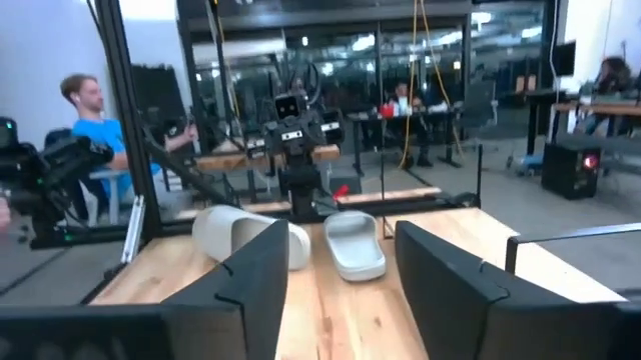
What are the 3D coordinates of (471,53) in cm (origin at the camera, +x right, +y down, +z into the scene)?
(207.7, -168.9, 442.4)

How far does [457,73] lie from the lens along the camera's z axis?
4.515 meters

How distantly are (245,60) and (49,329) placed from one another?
4.498 metres

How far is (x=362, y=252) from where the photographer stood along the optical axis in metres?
0.576

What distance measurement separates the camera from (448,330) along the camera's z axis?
0.072 m

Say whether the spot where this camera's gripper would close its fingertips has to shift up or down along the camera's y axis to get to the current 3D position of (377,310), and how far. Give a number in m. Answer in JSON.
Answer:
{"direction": "down", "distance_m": 0.167}

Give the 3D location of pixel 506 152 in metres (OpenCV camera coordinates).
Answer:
(2.714, -0.360, 4.702)

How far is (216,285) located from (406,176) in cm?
424.1

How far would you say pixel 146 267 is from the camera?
627 mm

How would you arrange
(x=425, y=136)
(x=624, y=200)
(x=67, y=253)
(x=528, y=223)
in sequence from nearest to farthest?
1. (x=67, y=253)
2. (x=528, y=223)
3. (x=624, y=200)
4. (x=425, y=136)

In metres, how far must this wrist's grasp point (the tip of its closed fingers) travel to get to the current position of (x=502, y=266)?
0.444

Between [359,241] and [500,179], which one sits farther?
[500,179]

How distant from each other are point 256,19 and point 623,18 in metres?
4.014

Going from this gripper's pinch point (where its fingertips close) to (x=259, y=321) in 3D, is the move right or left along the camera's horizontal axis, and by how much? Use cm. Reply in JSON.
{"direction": "left", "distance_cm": 2.4}

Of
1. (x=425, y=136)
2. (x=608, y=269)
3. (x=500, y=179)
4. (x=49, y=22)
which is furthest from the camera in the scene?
(x=425, y=136)

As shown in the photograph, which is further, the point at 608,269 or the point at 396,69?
the point at 396,69

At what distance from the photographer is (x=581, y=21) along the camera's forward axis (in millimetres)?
3673

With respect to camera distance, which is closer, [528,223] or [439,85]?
[528,223]

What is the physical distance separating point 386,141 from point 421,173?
0.741 m

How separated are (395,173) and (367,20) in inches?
80.25

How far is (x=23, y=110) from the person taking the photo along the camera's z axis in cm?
302.7

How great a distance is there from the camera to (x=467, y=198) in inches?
30.84

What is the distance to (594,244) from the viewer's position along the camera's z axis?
7.246 feet

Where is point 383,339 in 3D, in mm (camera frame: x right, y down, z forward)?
(79, 200, 400)

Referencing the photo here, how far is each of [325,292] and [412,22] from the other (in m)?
4.602

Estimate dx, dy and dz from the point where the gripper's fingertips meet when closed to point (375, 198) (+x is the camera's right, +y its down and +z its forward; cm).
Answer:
(14.4, 4.0, 78.9)

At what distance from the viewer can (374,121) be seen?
4.378 meters
